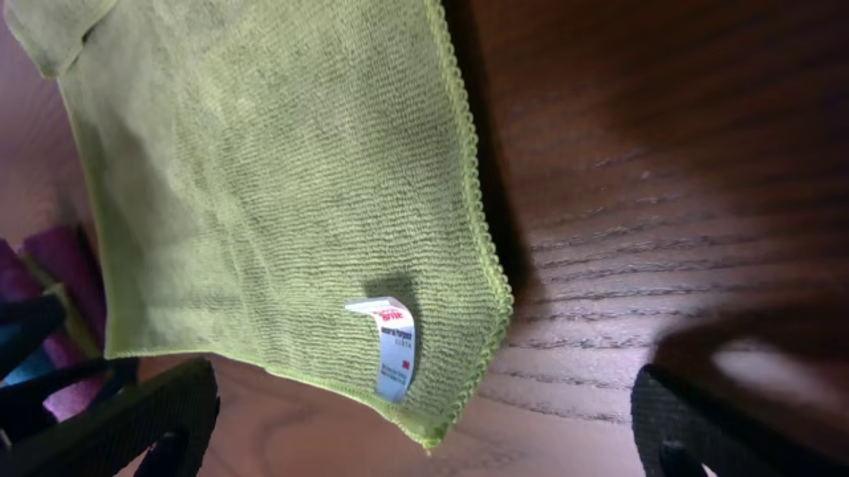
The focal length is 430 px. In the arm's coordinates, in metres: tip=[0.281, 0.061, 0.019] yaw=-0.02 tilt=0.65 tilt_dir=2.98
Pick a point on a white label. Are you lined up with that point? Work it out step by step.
White label: at (388, 310)
Where the gripper would land if lowered vertically: (477, 344)
Offset right in the image ≈ -0.037 m
Offset up in the image ≈ -0.005 m, ignoring height (the point only appears above the landing spot because of the viewpoint)
Image right, in the arm's axes = (cos(yaw), sin(yaw)) = (cos(-0.02), sin(-0.02)) = (1.000, -0.020)
Image up, in the arm's axes = (-sin(yaw), cos(yaw)) = (0.020, 1.000)
Move = offset right · image right + offset up · image up = -0.037 · (1.000, -0.020) + (-0.005) · (0.020, 1.000) = (-0.037, -0.004) m
Goal = tip + move = (0.281, 0.061) + (-0.037, -0.004) = (0.244, 0.057) m
Distance to move = √((-0.037)² + (-0.004)²) = 0.037 m
Lined up (within 0.02 m)? 0.037 ≥ 0.02, so no
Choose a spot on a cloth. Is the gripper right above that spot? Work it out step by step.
Cloth: at (272, 125)
Where the gripper would land if lowered vertically: (477, 344)
Offset right in the image ≈ -0.096 m
Offset up in the image ≈ 0.049 m
Image right, in the arm's axes = (cos(yaw), sin(yaw)) = (cos(-0.02), sin(-0.02)) = (1.000, -0.020)
Image up, in the arm's axes = (-sin(yaw), cos(yaw)) = (0.020, 1.000)
Move = offset right · image right + offset up · image up = -0.096 · (1.000, -0.020) + 0.049 · (0.020, 1.000) = (-0.095, 0.051) m
Goal = tip + move = (0.281, 0.061) + (-0.095, 0.051) = (0.186, 0.112) m
Distance to move = √((-0.095)² + 0.051²) = 0.108 m
Lined up (within 0.02 m)? 0.108 ≥ 0.02, so no
